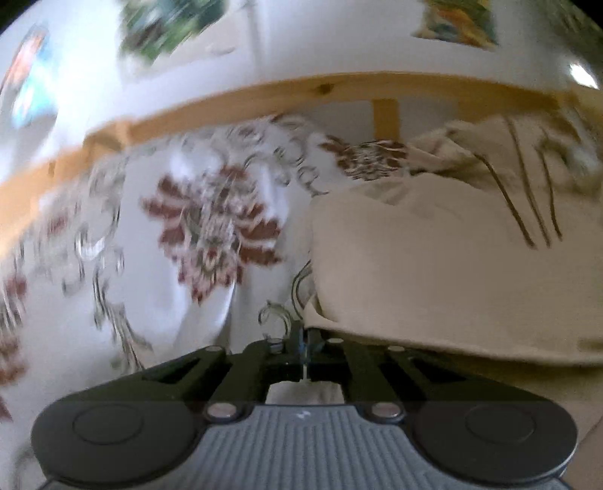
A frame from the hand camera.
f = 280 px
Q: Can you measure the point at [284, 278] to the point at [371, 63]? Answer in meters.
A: 0.477 m
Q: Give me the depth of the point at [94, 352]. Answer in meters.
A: 0.153 m
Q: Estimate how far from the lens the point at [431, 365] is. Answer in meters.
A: 0.079 m
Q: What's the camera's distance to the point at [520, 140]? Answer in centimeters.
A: 27.2 cm
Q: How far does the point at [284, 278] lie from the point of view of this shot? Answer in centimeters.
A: 26.7 cm
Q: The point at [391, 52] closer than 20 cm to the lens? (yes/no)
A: no
